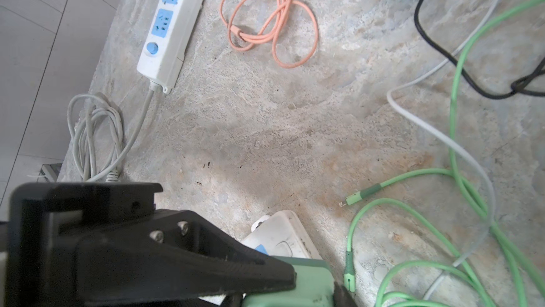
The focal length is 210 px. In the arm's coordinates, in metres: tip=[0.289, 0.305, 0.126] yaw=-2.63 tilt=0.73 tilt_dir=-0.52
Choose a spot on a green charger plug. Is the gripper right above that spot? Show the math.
Green charger plug: at (289, 298)
Going straight down, the gripper lands at: (286, 298)
Offset right in the picture ≈ 0.004 m
Offset up in the picture ≈ 0.003 m
Picture right, in the arm's axes = (cos(yaw), sin(yaw)) = (cos(-2.63), sin(-2.63)) = (-0.872, -0.490)
Picture up, in the arm's axes = (-sin(yaw), cos(yaw)) = (0.490, -0.872)
Move = offset right · picture right + offset up · picture up = 0.004 · (-0.872, -0.490) + 0.003 · (0.490, -0.872) = (-0.002, -0.005) m
New position = tip + move = (0.289, 0.305) + (-0.002, -0.005) = (0.287, 0.300) m
Distance to move = √((-0.002)² + (-0.005)²) = 0.005 m
Lined up (within 0.02 m)? 0.005 < 0.02, so yes
